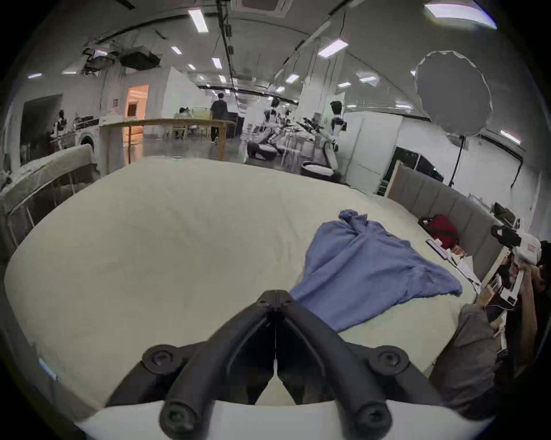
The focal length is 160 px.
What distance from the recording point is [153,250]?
253 mm

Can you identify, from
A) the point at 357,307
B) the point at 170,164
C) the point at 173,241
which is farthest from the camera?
the point at 170,164

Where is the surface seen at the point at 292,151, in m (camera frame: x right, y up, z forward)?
(0.353, 1.419, 3.167)

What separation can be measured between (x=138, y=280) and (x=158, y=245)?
0.090 metres

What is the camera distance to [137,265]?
21.1cm

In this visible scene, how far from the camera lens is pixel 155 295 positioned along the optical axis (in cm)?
18.2

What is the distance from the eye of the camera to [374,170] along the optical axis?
8.653 feet

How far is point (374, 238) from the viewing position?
474 millimetres

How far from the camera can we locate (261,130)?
11.731 feet

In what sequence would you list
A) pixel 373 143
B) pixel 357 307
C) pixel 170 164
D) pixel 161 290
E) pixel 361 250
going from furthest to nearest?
pixel 373 143 > pixel 170 164 > pixel 361 250 > pixel 357 307 > pixel 161 290

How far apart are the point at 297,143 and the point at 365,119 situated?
71.06 inches

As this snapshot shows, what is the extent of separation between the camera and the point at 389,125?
2177mm

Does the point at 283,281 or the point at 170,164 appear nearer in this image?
the point at 283,281

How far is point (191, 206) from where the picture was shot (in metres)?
0.424

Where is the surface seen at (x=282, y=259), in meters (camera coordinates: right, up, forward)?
(0.014, -0.078, 0.325)

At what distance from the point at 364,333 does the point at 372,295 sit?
0.092m

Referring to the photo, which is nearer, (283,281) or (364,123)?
(283,281)

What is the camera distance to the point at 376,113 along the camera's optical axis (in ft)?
7.892

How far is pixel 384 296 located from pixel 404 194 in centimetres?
124.7

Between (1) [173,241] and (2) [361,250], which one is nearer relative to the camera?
(1) [173,241]

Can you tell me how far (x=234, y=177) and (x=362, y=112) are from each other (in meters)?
3.632

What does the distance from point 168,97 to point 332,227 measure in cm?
748.0

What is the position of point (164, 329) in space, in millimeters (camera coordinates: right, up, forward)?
(-143, -140, 146)
